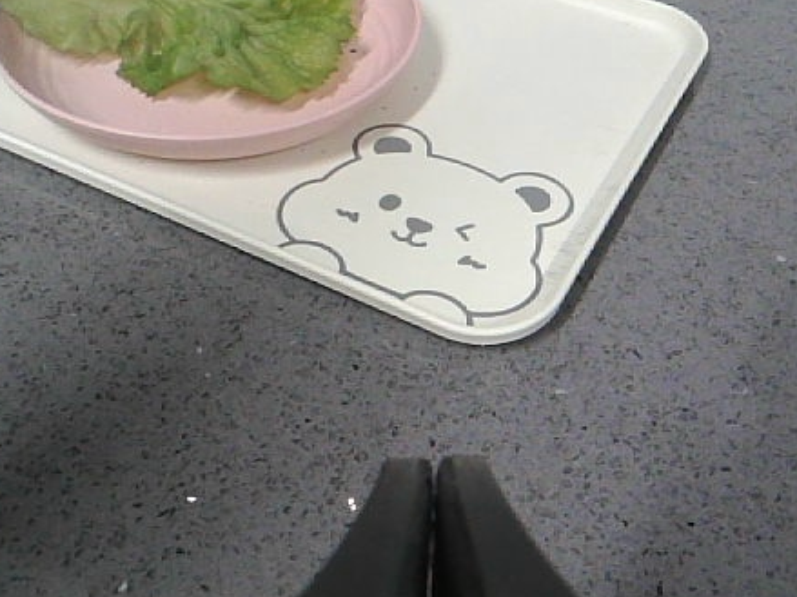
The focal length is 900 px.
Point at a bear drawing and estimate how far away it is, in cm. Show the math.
Position in the image: (411, 220)
Endpoints: (315, 180), (538, 262)
Span in the image = √((538 − 315)² + (262 − 180)²) = 238 px
True span ≈ 10.5 cm
Depth = focal length × true span ÷ span in the image = 900 × 10.5 ÷ 238 = 39.7 cm
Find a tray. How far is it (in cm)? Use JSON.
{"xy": [456, 205], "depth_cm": 39.1}
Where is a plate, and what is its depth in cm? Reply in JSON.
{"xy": [226, 124], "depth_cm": 40.9}
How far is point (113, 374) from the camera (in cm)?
31.6
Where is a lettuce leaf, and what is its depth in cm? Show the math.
Position in the image: (265, 33)
Endpoints: (20, 23), (354, 28)
Span in the image = √((354 − 20)² + (28 − 23)²) = 334 px
True span ≈ 15.5 cm
Depth = focal length × true span ÷ span in the image = 900 × 15.5 ÷ 334 = 41.8 cm
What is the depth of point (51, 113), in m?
0.378
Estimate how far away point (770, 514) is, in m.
0.296
